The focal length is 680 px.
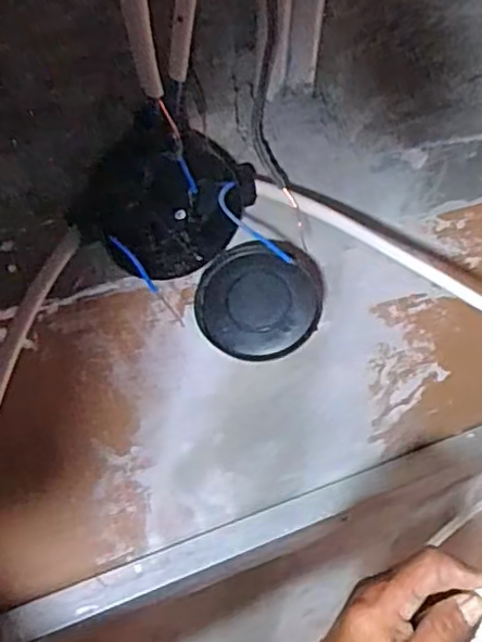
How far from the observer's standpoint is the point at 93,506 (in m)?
0.58

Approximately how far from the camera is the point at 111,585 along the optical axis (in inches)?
24.78

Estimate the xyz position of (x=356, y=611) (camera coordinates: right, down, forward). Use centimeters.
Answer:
(6.6, 16.6, 38.6)

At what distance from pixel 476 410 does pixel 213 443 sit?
32.7 centimetres

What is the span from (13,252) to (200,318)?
12.5cm

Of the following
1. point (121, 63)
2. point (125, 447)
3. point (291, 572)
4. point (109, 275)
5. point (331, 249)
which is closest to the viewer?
point (121, 63)

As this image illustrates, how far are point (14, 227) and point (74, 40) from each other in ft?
0.34

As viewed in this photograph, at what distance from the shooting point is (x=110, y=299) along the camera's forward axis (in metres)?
0.45

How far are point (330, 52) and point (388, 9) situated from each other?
0.156 ft

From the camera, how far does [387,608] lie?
1.247 feet

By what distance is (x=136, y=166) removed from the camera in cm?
38.4

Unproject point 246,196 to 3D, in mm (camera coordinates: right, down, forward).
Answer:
(4, -75, 411)

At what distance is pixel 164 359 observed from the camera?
0.50 m

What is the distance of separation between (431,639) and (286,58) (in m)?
0.35

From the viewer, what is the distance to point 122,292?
0.45m

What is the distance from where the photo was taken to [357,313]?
21.94 inches

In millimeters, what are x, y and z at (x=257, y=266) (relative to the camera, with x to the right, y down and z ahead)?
(11, -35, 442)

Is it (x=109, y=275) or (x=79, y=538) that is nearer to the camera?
(x=109, y=275)

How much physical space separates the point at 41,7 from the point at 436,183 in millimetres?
293

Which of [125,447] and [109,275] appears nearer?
[109,275]

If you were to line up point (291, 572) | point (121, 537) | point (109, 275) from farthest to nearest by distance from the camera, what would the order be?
point (291, 572)
point (121, 537)
point (109, 275)

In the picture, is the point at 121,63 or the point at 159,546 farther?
the point at 159,546

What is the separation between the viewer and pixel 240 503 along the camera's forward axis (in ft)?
2.20
